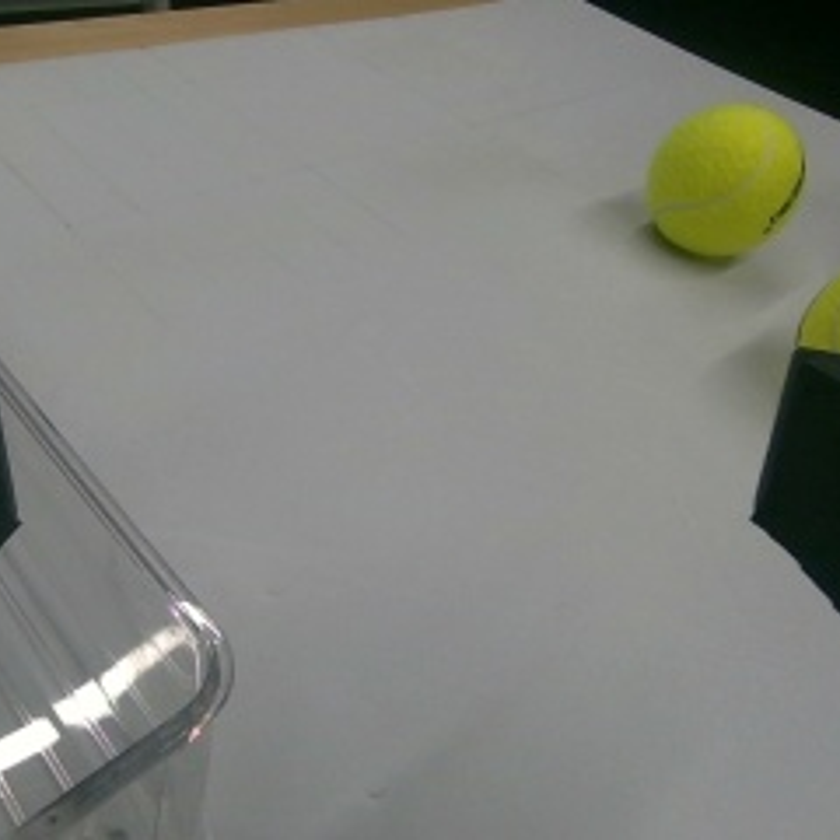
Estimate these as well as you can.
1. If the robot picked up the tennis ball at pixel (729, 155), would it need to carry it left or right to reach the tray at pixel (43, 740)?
Left.
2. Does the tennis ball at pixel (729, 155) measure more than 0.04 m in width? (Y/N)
Y.
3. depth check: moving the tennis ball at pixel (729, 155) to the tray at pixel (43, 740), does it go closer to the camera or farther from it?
Closer.
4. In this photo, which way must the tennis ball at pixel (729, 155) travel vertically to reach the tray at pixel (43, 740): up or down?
Down.
